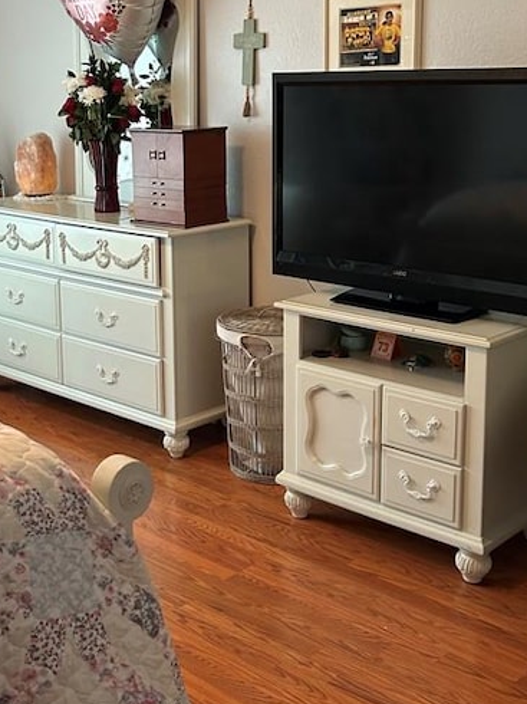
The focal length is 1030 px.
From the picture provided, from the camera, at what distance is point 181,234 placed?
139 inches

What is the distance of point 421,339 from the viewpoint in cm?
308

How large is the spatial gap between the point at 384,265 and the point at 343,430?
0.50 meters

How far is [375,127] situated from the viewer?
3006 mm

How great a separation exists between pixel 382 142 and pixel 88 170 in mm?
1760

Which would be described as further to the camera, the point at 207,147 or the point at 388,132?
the point at 207,147

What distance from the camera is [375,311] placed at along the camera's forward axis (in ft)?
9.89

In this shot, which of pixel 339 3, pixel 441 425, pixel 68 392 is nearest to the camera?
pixel 441 425

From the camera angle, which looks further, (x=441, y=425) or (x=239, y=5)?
(x=239, y=5)

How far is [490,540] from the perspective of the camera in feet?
9.36

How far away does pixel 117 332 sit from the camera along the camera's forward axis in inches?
149

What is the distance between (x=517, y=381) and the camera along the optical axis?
112 inches

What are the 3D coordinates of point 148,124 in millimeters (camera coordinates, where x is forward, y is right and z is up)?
(3946, -445, 883)

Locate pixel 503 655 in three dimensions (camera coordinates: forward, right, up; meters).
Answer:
(2.54, 0.56, -0.71)

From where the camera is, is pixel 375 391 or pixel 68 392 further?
pixel 68 392

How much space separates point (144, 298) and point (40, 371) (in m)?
0.74

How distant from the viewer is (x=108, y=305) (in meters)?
3.77

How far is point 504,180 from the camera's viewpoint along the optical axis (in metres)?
2.75

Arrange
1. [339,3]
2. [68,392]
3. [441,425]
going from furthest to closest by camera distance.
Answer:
[68,392], [339,3], [441,425]

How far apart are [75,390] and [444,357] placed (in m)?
1.54

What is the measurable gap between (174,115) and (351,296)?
1.23 meters

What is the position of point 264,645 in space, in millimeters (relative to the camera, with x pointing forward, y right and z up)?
(2575, 1, -711)

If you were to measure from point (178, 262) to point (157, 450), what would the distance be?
2.37 ft
